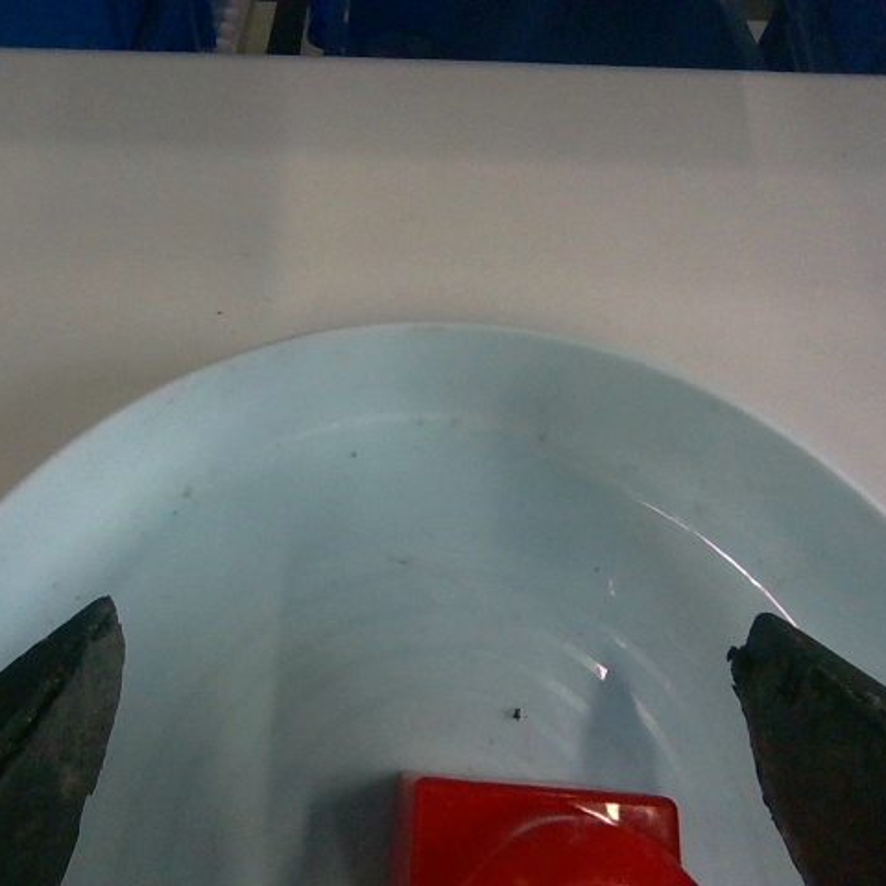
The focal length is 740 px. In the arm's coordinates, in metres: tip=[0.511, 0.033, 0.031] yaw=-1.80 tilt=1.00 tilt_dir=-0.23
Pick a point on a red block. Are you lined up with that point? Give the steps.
Red block: pixel (545, 837)
Spot straight below the gripper: (415, 667)
Gap right in the image ~ 0.014 m
Gap up in the image ~ -0.025 m
Image right, in the arm's axes = (cos(yaw), sin(yaw)) = (cos(-1.80), sin(-1.80)) = (-0.227, -0.974)
Image up, in the arm's axes = (-sin(yaw), cos(yaw)) = (0.974, -0.227)
Move = gap right * image right + gap up * image up = 0.014 * (-0.227, -0.974) + (-0.025) * (0.974, -0.227) = (-0.028, -0.008) m
New position = tip + move = (0.511, 0.033) + (-0.028, -0.008) = (0.483, 0.025) m
Length of the move = sqrt((-0.028)**2 + (-0.008)**2) = 0.029 m
Lined up (within 0.02 m)? 0.029 >= 0.02, so no
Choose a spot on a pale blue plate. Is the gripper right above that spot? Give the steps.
Pale blue plate: pixel (316, 536)
Spot straight below the gripper: (415, 667)
Gap right in the image ~ -0.018 m
Gap up in the image ~ 0.024 m
Image right, in the arm's axes = (cos(yaw), sin(yaw)) = (cos(-1.80), sin(-1.80)) = (-0.227, -0.974)
Image up, in the arm's axes = (-sin(yaw), cos(yaw)) = (0.974, -0.227)
Move = gap right * image right + gap up * image up = -0.018 * (-0.227, -0.974) + 0.024 * (0.974, -0.227) = (0.027, 0.012) m
New position = tip + move = (0.511, 0.033) + (0.027, 0.012) = (0.538, 0.045) m
Length of the move = sqrt(0.027**2 + 0.012**2) = 0.030 m
Lined up (within 0.02 m)? 0.030 >= 0.02, so no
